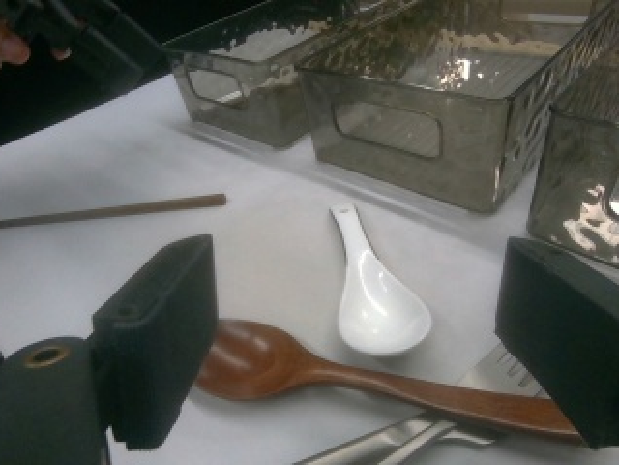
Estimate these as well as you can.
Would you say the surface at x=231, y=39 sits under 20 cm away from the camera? no
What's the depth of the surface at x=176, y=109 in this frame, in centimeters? 47.2 cm
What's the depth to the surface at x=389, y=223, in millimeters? 268 mm
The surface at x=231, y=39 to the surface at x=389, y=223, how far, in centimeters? 30.5 cm
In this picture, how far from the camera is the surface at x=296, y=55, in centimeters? 33.0 cm
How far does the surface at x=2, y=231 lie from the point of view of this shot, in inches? 13.5 in
